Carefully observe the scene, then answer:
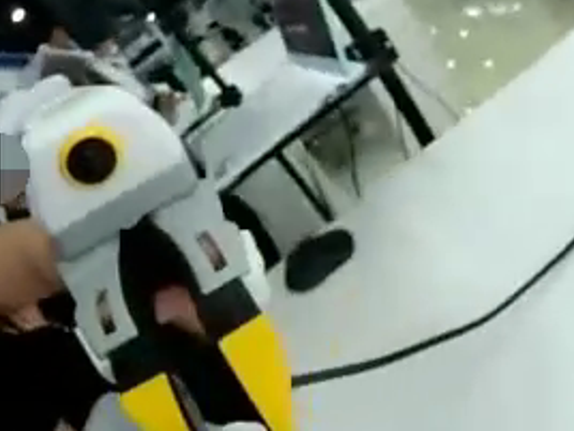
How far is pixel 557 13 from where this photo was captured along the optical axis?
2.474 m

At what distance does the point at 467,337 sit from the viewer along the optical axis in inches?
13.69

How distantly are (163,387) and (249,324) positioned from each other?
0.132ft

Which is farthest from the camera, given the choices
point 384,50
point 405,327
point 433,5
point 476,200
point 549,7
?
point 433,5

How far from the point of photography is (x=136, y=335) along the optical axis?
6.42 inches

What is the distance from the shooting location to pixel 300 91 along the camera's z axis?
0.682 m

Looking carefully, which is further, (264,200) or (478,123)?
(264,200)

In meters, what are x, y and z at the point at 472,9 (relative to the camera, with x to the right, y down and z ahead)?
(1.657, -1.821, 3.479)

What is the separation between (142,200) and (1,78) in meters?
3.232

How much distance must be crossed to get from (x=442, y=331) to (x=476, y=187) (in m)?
0.199

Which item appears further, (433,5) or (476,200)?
(433,5)

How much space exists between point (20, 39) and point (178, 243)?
160.32 inches

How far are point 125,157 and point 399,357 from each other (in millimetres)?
305

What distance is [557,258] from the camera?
1.129 feet

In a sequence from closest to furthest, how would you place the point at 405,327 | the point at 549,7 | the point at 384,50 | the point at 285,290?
the point at 405,327
the point at 285,290
the point at 384,50
the point at 549,7

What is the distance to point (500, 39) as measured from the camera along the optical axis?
8.792 feet

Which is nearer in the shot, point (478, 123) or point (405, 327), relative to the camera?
point (405, 327)

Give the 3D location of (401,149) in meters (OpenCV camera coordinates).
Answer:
(0.580, -0.338, 2.229)

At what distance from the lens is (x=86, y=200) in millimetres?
162

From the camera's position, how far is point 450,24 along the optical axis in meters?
3.509

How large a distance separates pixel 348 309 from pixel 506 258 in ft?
0.567

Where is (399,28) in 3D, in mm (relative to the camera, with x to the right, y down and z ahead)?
(536, -872, 1954)

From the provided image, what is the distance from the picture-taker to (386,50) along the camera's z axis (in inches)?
26.63
